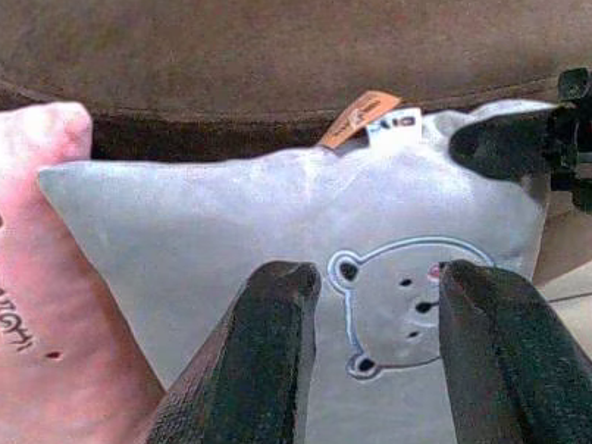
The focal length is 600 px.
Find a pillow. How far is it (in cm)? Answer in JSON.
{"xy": [9, 340], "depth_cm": 38.8}
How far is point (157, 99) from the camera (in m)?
0.354
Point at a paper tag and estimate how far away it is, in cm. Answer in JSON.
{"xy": [372, 105], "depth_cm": 31.4}
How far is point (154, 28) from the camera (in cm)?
35.2
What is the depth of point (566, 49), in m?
0.343
